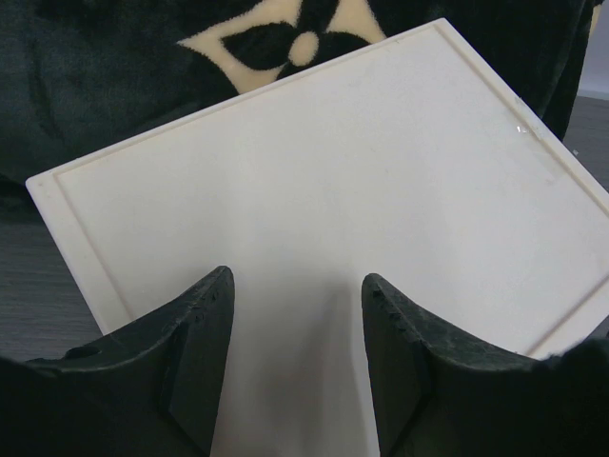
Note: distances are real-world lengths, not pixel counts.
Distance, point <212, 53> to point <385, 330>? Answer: Straight line: 23.5 centimeters.
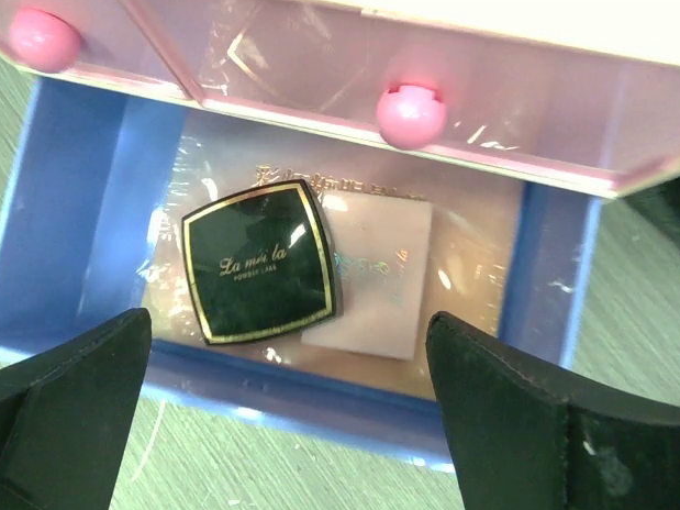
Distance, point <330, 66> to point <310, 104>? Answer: Straight line: 2.9 centimeters.
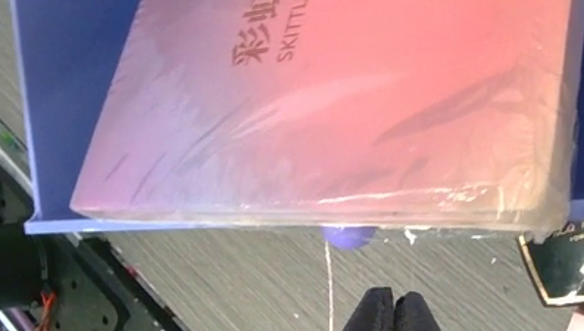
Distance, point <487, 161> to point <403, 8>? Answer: Straight line: 4.8 centimeters.
